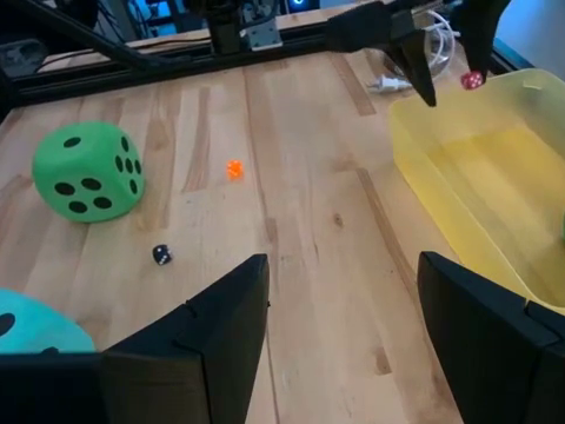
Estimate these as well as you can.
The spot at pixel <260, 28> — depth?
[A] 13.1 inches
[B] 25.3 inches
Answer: B
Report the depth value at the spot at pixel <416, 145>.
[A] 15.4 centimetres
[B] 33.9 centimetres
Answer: B
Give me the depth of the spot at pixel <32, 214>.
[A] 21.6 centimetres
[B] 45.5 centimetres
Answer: B
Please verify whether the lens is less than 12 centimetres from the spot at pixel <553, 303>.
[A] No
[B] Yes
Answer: A
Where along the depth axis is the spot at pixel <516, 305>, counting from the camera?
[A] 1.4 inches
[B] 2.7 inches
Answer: B
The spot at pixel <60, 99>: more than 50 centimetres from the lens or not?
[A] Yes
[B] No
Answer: A
